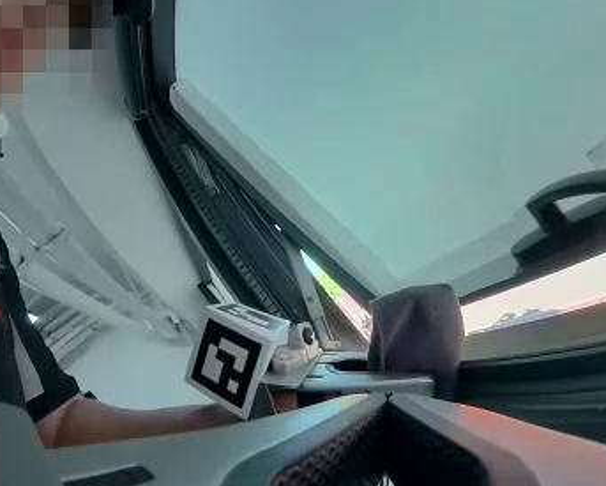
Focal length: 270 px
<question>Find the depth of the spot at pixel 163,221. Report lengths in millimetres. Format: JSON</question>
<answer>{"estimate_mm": 1266}</answer>
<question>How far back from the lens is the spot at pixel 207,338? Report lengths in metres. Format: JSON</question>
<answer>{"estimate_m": 0.212}</answer>
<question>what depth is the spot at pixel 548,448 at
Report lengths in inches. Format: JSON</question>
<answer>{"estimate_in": 1.5}</answer>
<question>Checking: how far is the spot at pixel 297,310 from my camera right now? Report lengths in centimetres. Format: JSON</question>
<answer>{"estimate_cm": 51.5}</answer>
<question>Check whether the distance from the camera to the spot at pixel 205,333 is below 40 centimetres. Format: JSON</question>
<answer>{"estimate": true}</answer>
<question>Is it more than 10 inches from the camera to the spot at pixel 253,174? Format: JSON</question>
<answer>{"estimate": true}</answer>
